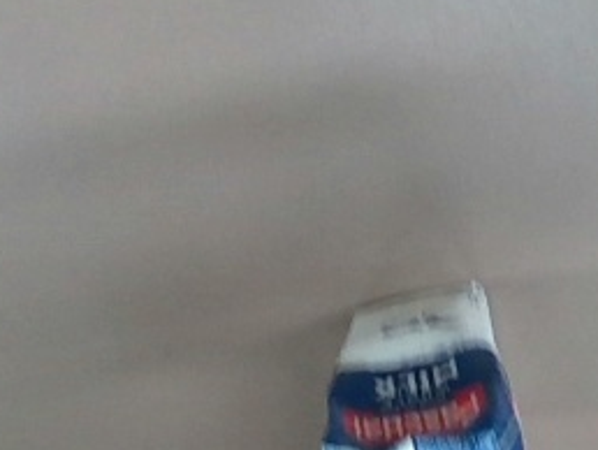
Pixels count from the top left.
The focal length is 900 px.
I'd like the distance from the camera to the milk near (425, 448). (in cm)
32.1 centimeters

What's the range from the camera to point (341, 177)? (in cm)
48.5 centimeters

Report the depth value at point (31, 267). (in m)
0.517 meters

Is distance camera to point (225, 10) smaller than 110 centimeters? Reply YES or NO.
YES

